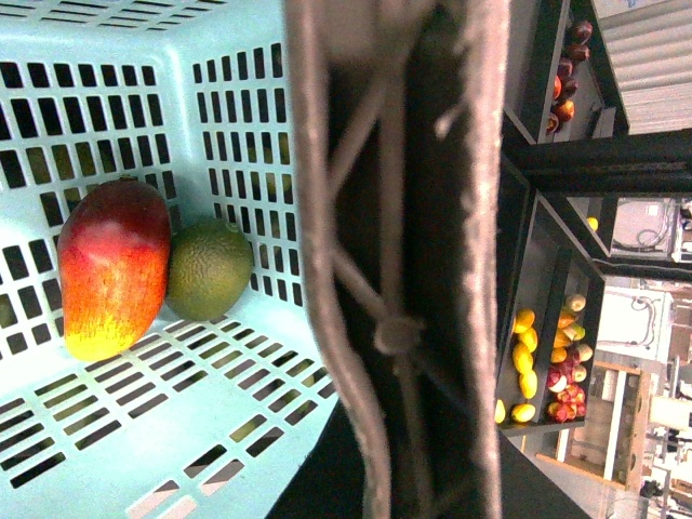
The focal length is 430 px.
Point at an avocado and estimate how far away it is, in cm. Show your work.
Position in the image: (208, 269)
Endpoints: (206, 320), (215, 218)
Apparent size = √((215 − 206)² + (320 − 218)²) = 102 px
Actual size ≈ 7.1 cm
Depth = focal length × actual size / apparent size = 430 × 7.1 / 102 = 29.9 cm
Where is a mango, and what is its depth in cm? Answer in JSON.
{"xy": [114, 265], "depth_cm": 23.4}
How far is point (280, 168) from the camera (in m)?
0.272
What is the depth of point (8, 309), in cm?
25.3
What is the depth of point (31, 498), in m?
0.204
